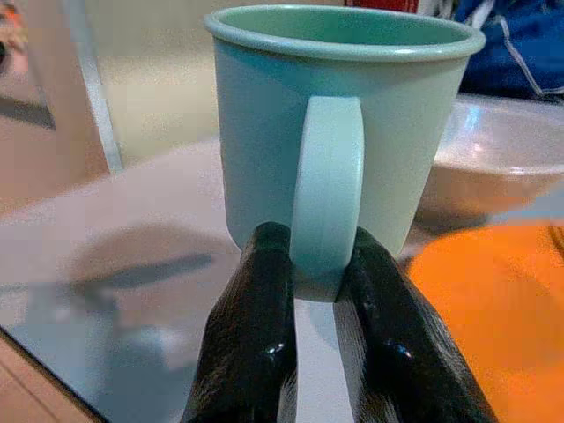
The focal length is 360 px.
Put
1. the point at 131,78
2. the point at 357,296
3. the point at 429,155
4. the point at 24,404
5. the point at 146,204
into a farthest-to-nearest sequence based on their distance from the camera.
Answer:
the point at 131,78 → the point at 146,204 → the point at 24,404 → the point at 429,155 → the point at 357,296

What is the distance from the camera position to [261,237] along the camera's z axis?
8.5cm

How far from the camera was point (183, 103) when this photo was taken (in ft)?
1.461

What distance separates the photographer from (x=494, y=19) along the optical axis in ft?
2.150

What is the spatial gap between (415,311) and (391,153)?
5.2 cm

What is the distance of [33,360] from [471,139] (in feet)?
1.082

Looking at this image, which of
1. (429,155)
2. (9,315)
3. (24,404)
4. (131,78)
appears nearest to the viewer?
(429,155)

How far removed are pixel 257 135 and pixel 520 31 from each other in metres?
0.758

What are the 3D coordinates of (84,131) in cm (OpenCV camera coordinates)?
(-21.8, -8.3, 39.1)

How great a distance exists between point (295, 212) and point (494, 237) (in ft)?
0.644

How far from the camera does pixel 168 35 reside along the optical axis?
404mm

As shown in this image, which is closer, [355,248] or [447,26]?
[355,248]

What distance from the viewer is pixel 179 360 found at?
0.520 feet

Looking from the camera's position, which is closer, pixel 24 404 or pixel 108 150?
pixel 24 404

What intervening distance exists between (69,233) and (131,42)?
226 millimetres

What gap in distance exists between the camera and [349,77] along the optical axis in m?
0.086

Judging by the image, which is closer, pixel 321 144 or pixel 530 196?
pixel 321 144

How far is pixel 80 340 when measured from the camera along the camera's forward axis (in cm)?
16.8

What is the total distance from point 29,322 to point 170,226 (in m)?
0.100

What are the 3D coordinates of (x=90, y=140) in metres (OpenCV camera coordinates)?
(-0.212, -0.074, 0.391)

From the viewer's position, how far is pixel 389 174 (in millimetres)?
106

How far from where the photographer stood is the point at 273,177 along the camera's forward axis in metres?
0.109

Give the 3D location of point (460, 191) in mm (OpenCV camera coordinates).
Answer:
(105, -9, 209)
